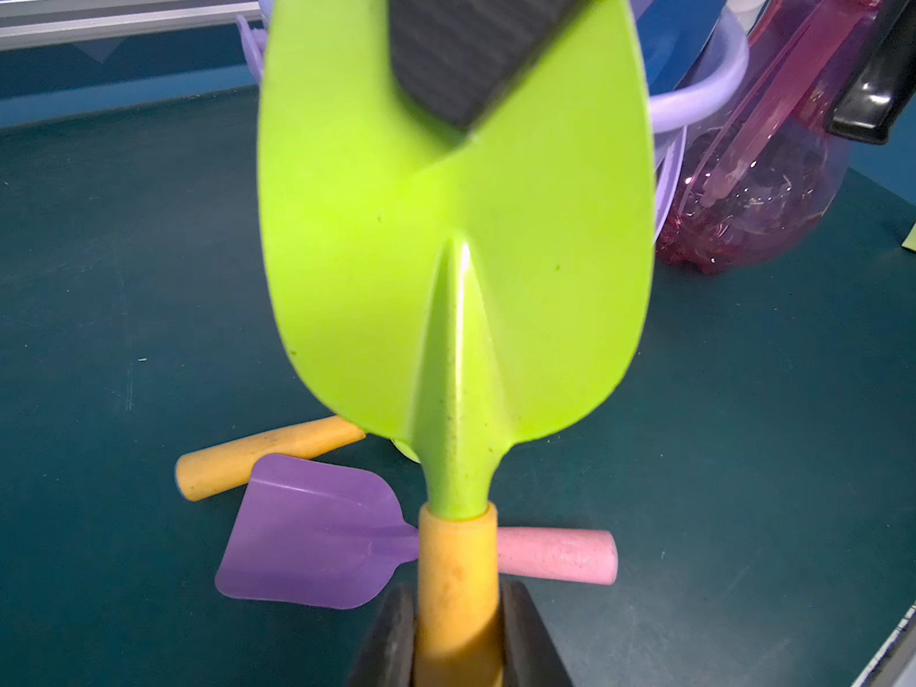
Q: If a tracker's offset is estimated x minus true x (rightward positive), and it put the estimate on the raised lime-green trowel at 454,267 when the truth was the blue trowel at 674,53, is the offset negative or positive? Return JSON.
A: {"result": "negative"}
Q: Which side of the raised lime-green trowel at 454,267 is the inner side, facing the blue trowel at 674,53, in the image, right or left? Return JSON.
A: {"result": "right"}
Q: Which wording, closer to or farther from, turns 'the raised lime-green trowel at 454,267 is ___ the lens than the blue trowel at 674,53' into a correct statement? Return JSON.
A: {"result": "closer to"}
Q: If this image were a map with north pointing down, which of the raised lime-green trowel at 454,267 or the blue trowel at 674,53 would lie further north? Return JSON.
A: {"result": "the raised lime-green trowel"}
